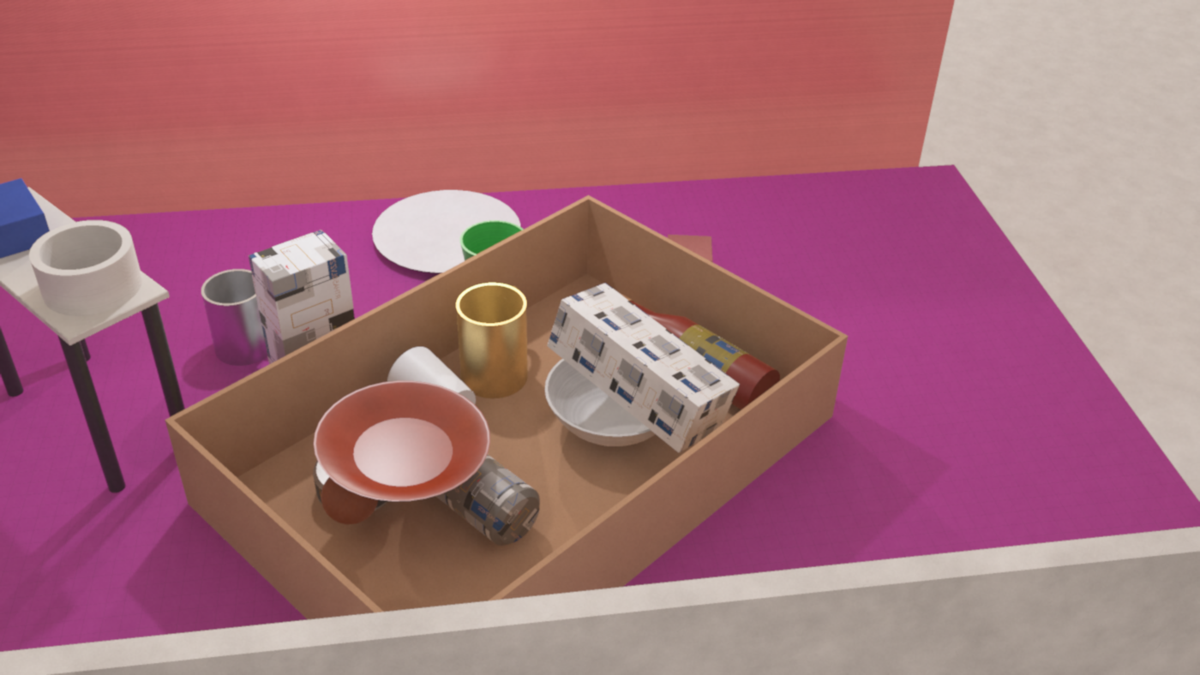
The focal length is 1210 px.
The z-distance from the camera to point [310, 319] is 1.3m.
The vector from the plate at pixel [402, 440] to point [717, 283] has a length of 0.4m.
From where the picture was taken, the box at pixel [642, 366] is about 1.3m away.
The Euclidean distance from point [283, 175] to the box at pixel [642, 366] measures 0.8m.
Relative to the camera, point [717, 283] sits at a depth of 1.4m.
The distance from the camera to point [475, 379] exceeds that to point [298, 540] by 0.3m.
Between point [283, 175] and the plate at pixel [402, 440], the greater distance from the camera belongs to point [283, 175].
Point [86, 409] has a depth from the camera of 1.2m.
